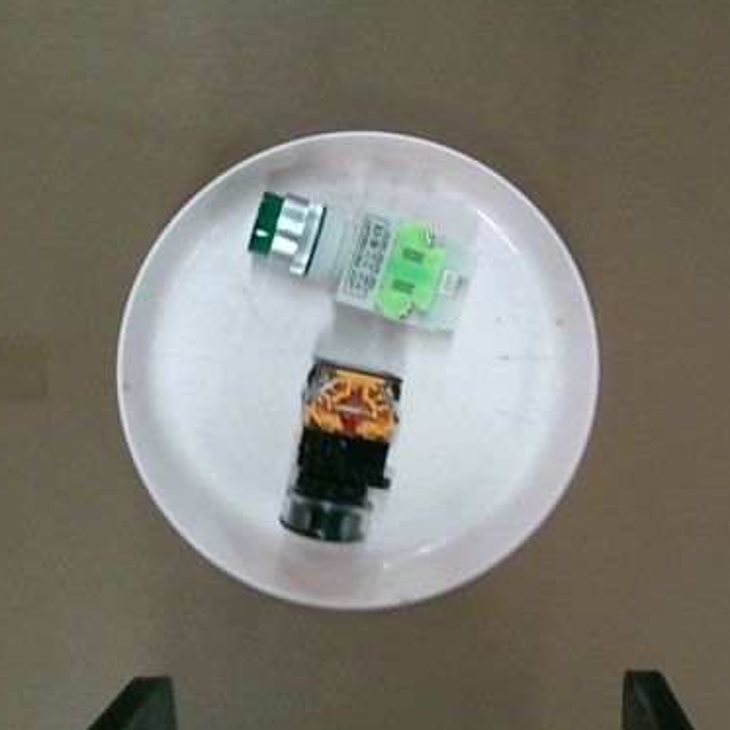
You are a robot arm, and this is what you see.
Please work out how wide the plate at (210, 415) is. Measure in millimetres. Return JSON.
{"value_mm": 189}
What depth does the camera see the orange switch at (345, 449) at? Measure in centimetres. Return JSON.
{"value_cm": 28.6}
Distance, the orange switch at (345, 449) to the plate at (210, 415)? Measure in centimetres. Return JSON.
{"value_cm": 5.6}
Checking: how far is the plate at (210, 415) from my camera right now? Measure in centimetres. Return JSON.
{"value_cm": 29.6}
